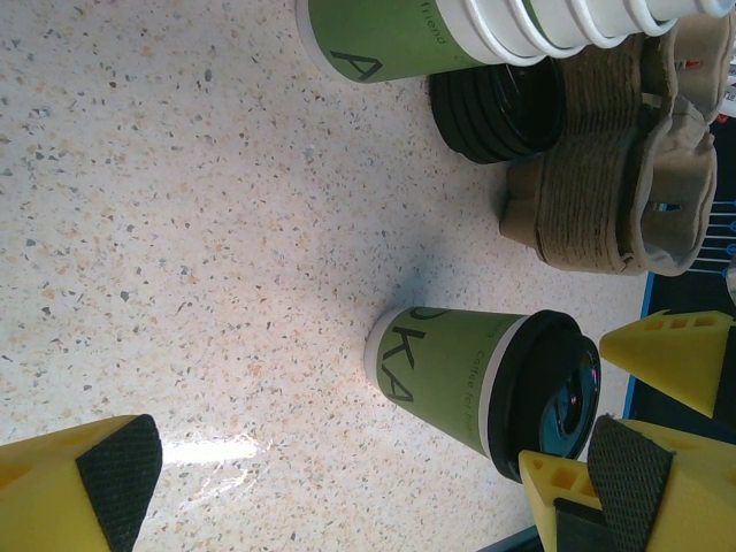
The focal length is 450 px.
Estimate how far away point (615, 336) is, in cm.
25.0
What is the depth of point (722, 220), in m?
0.691
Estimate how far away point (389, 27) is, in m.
0.188
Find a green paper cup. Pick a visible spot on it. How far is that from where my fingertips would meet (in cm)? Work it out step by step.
Where the fingertips would meet: at (374, 439), depth ≈ 9.3 cm
Green paper cup: at (507, 382), depth ≈ 20.6 cm
Forward = object depth - fingertip depth = 20.6 - 9.3 = 11.3 cm
Right of the fingertips ≈ 6.3 cm
Down from the fingertips ≈ 1.5 cm
Total distance = sqrt(forward^2 + right^2 + down^2) = sqrt(11.3^2 + 6.3^2 + 1.5^2) = 13.0 cm
